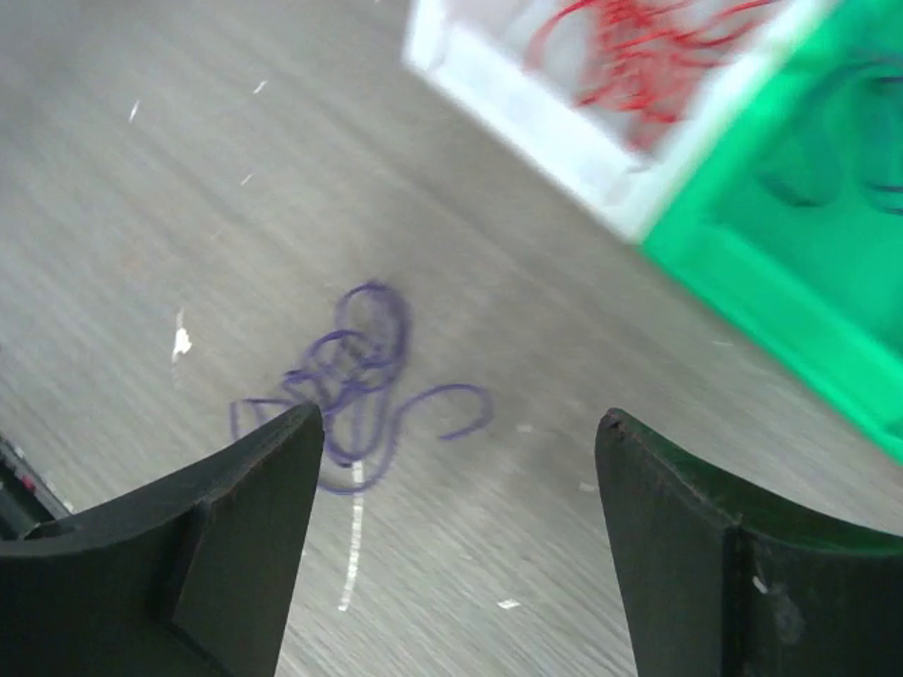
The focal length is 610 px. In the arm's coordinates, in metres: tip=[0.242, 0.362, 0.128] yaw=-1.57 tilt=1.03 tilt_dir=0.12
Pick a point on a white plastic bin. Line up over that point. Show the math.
White plastic bin: at (467, 34)
Spot straight below the gripper: (509, 427)
Error right in the picture ≈ -0.007 m
Error up in the picture ≈ 0.143 m
Picture right, in the arm's axes = (cos(yaw), sin(yaw)) = (cos(-1.57), sin(-1.57)) = (0.001, -1.000)
Picture up, in the arm's axes = (-sin(yaw), cos(yaw)) = (1.000, 0.001)
Move = error right × picture right + error up × picture up = -0.007 × (0.001, -1.000) + 0.143 × (1.000, 0.001) = (0.143, 0.007) m
Goal = tip + move = (0.242, 0.362) + (0.143, 0.007) = (0.385, 0.369) m
Distance to move = √(0.143² + 0.007²) = 0.143 m
Lined up before moving (within 0.02 m)? 0.143 ≥ 0.02, so no
